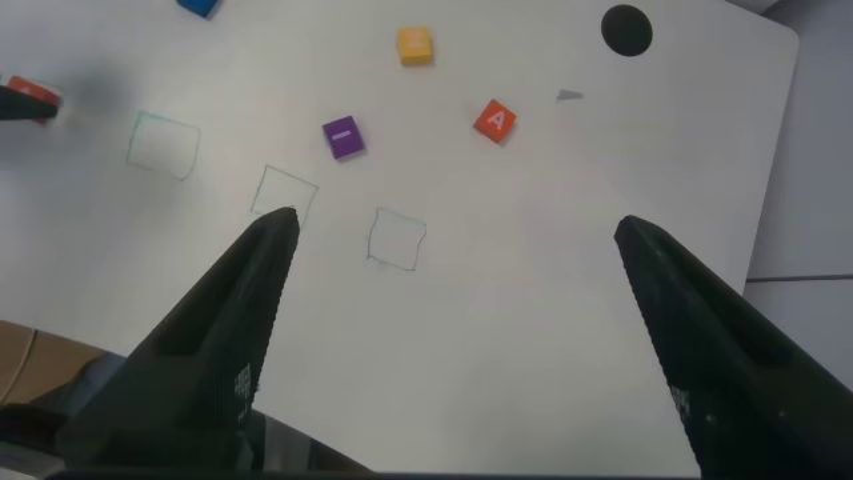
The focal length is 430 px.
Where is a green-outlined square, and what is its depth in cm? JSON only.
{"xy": [164, 139], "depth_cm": 39.2}
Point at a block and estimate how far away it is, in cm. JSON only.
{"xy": [413, 35], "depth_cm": 41.5}
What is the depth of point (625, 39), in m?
0.46
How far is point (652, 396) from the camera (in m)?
0.43
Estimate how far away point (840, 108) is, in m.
0.42
